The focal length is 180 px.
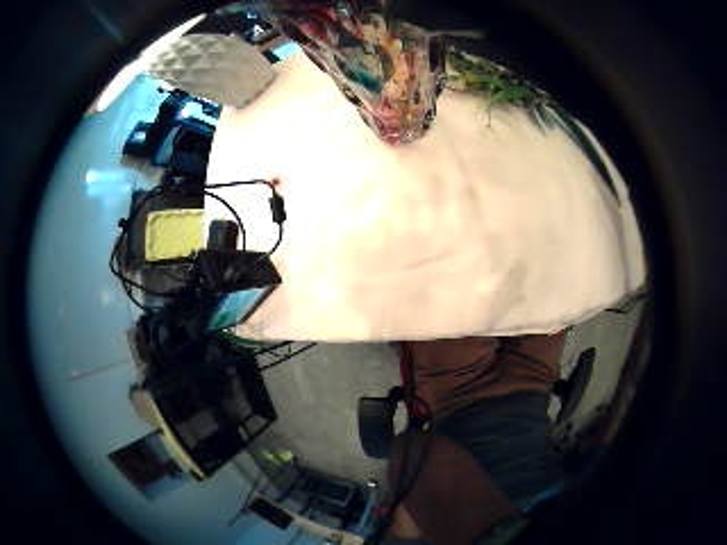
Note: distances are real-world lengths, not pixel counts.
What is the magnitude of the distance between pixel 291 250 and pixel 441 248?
0.185 meters

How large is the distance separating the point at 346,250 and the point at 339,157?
12.5 centimetres

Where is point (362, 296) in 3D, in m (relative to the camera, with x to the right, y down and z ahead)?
(0.057, 0.021, 0.194)

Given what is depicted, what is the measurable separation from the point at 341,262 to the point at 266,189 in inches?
7.24

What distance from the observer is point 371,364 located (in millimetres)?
835

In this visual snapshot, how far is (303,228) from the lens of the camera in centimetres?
23.7

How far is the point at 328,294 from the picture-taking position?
0.219 m

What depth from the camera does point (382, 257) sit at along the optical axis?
0.179m

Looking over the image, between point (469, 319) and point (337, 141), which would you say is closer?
point (469, 319)

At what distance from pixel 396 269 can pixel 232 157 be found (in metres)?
0.408

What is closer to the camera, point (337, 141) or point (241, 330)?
point (337, 141)

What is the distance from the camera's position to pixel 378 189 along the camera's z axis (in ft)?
0.583

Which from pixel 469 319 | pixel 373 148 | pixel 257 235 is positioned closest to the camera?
pixel 469 319

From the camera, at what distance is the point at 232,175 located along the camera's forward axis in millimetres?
330

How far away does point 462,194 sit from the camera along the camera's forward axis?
12.4cm

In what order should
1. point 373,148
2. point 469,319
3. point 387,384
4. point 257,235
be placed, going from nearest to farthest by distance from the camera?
point 469,319, point 373,148, point 257,235, point 387,384

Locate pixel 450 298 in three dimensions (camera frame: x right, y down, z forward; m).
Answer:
(0.132, 0.020, 0.139)

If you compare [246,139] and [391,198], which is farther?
[246,139]

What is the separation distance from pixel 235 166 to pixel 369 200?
0.312 m

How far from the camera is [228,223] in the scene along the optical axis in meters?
0.289

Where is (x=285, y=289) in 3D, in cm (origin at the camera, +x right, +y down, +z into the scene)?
(-3.9, 1.7, 25.8)

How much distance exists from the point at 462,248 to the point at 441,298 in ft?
0.169

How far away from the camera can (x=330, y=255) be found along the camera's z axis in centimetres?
21.5
